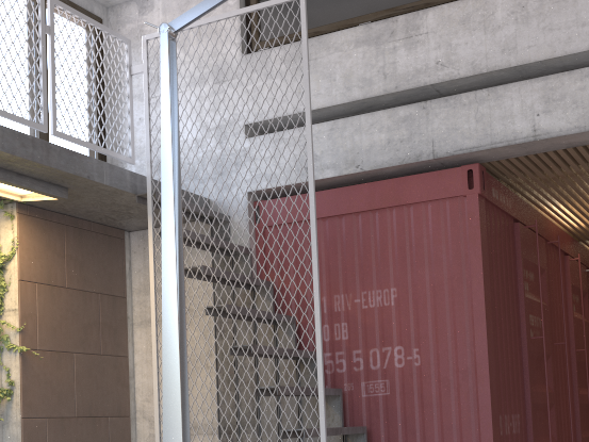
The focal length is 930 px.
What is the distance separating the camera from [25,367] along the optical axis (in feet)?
22.4

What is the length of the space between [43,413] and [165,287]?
4.17m

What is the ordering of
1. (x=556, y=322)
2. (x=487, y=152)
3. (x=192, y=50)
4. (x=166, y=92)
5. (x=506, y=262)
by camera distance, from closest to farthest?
1. (x=166, y=92)
2. (x=487, y=152)
3. (x=506, y=262)
4. (x=192, y=50)
5. (x=556, y=322)

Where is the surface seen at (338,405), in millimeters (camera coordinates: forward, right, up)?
(6957, 328, -1391)

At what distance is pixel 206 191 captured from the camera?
787cm

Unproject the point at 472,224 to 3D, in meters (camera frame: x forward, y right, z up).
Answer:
(6.80, 1.29, -0.03)

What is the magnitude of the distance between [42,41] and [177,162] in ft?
11.2

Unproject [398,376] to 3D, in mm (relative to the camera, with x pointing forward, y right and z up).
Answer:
(6886, 781, -1160)

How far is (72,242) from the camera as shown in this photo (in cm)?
750

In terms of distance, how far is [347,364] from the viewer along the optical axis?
7.11m

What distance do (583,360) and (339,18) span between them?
4.35 meters

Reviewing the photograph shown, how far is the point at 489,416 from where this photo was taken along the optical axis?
21.2ft

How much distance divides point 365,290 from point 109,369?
7.28 ft

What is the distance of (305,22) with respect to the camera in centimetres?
648

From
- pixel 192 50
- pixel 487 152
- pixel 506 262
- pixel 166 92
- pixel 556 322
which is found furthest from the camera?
pixel 556 322

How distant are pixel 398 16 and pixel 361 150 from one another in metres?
1.03

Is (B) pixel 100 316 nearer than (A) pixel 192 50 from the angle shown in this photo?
Yes

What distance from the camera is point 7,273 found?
6986mm

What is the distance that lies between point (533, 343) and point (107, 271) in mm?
3588

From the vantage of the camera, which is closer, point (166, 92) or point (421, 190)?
point (166, 92)

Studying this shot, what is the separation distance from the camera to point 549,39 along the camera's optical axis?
6.67 m

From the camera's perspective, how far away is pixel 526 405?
7399 millimetres

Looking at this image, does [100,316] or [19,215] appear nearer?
[19,215]
